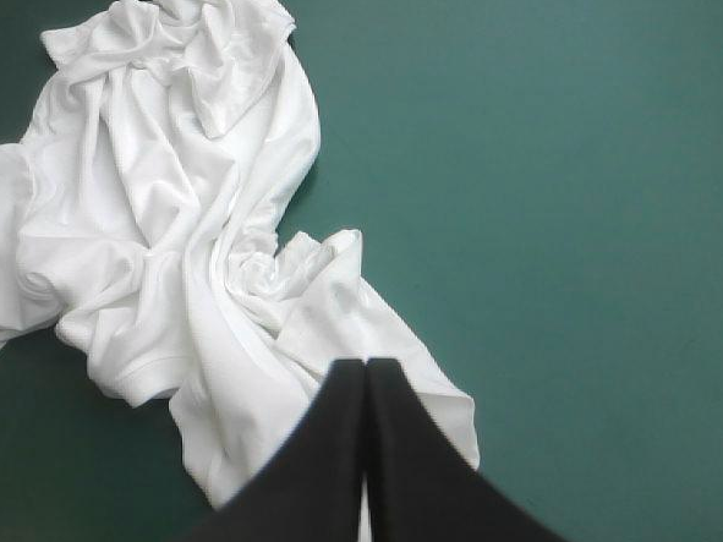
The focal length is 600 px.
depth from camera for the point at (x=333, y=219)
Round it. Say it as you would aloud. forty-seven centimetres
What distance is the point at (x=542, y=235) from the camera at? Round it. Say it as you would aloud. forty-nine centimetres
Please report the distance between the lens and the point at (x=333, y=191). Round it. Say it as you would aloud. forty-eight centimetres
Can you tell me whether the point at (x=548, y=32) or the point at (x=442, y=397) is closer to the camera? the point at (x=442, y=397)
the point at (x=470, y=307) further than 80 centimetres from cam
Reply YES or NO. NO
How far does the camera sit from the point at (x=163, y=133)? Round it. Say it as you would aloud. forty-seven centimetres
